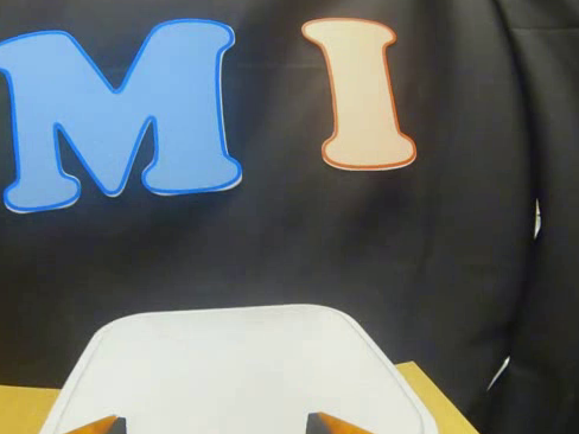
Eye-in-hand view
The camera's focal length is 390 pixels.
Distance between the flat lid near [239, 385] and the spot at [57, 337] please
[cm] 41.9 cm
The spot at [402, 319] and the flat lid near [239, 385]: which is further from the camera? the spot at [402, 319]
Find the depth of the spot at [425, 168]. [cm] 58.9 cm
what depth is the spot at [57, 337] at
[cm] 45.8 cm
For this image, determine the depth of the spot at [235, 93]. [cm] 49.3 cm
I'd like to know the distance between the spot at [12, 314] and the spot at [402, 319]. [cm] 63.8 cm
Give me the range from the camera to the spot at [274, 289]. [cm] 54.5 cm
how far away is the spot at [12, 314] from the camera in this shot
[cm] 43.2 cm
